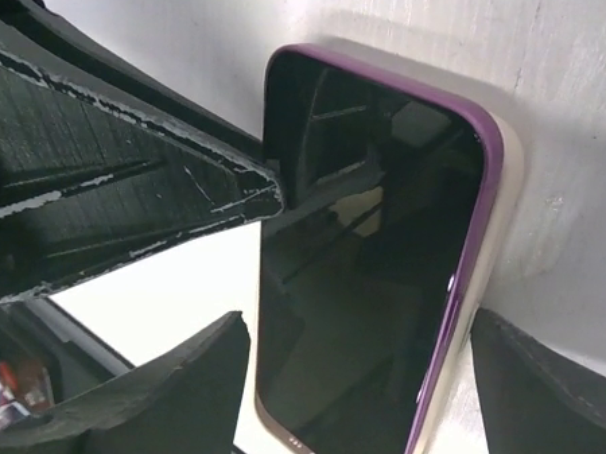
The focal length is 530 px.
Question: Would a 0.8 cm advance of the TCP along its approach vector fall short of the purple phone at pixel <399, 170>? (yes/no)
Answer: yes

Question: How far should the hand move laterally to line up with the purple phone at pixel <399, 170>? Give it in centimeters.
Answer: 1.0 to the right

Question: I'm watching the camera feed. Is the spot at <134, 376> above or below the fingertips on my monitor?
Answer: below

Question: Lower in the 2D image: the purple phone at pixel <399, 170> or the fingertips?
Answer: the fingertips

